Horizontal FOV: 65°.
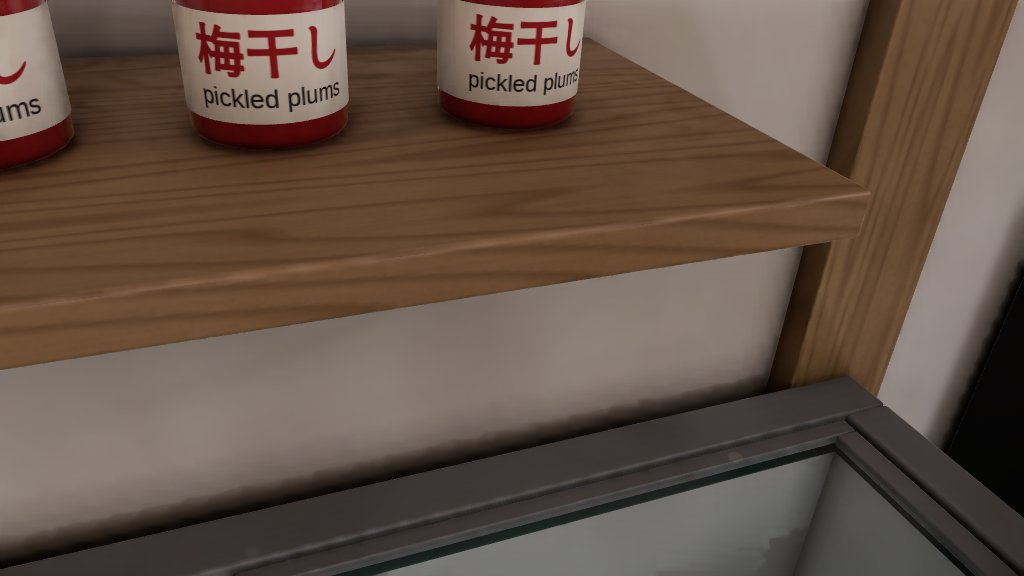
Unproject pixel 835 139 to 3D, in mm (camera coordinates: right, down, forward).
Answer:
(262, -120, 652)

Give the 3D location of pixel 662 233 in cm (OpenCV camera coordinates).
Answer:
(5.5, -2.0, 29.5)

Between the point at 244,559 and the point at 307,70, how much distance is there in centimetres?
36.6

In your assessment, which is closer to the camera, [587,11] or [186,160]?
[186,160]

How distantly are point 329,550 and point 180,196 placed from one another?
349 millimetres

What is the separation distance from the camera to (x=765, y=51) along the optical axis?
59.0 centimetres

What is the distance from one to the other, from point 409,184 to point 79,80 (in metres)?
0.202

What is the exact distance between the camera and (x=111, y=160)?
0.310 metres

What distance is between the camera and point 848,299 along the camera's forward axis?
717 mm

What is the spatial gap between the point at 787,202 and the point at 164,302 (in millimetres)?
225

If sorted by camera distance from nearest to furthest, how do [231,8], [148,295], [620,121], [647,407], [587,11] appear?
[148,295] < [231,8] < [620,121] < [587,11] < [647,407]

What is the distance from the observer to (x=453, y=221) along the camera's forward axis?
0.920ft

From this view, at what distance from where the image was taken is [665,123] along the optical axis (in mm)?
385

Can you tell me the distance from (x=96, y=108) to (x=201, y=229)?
0.140m

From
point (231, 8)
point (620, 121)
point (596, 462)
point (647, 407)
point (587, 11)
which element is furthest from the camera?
point (647, 407)

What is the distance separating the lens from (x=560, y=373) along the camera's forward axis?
673 millimetres

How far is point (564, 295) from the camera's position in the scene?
2.076ft

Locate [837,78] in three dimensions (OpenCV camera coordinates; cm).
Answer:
(25.3, -16.3, 62.7)

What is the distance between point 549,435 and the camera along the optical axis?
70.5 cm

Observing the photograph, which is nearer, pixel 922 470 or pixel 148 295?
pixel 148 295

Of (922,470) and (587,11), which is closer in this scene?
(587,11)

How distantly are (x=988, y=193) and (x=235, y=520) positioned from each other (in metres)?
0.722

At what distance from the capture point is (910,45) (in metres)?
0.599
